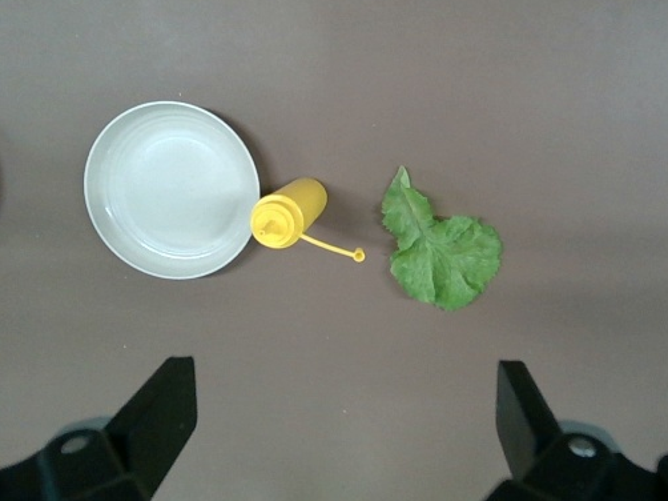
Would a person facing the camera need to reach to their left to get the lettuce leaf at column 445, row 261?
Yes
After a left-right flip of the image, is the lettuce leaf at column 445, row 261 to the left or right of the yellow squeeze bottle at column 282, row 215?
Left
